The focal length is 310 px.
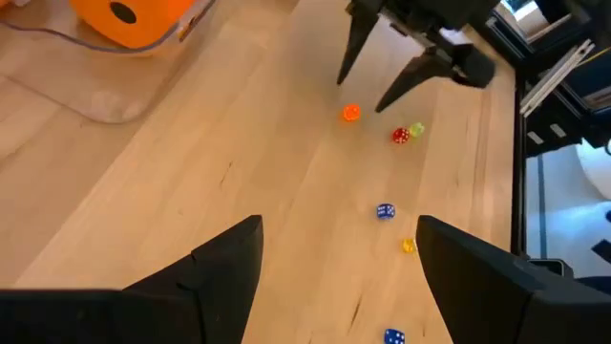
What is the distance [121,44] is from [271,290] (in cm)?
25.7

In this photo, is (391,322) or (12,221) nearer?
(12,221)

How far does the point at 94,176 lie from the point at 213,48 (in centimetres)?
18.3

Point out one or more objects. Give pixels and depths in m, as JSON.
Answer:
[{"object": "tiny orange die", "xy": [351, 113], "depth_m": 0.410}]

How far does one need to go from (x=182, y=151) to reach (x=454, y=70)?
271 mm

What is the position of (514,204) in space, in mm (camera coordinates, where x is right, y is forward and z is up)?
(346, 515, -50)

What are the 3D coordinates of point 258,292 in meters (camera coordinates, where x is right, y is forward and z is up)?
(-0.044, 0.274, -0.105)

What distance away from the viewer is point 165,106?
28.8 centimetres

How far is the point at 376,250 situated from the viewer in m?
0.358

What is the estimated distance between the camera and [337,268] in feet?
1.065

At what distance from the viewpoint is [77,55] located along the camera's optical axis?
0.862 ft

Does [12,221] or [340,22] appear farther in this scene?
[340,22]

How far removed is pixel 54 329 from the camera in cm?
3.8

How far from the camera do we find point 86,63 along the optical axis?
0.867ft

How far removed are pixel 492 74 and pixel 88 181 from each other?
0.372m

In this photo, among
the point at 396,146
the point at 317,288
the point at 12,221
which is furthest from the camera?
the point at 396,146

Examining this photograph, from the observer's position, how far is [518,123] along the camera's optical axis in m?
0.583

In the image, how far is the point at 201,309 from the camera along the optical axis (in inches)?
2.44
